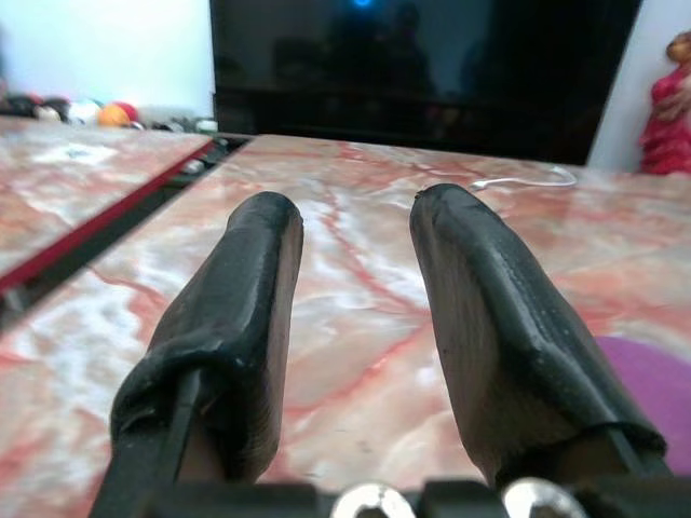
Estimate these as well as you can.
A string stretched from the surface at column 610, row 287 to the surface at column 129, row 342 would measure 404mm.
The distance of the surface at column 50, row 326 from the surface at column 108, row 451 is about 127mm.
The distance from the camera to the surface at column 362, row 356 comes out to 290mm.
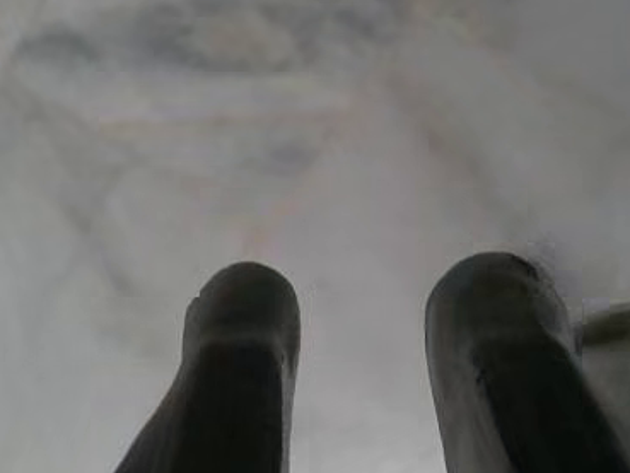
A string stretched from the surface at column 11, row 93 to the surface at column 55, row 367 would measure 264mm.
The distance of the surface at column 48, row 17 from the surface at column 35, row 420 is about 383mm.
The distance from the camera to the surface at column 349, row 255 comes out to 622mm.
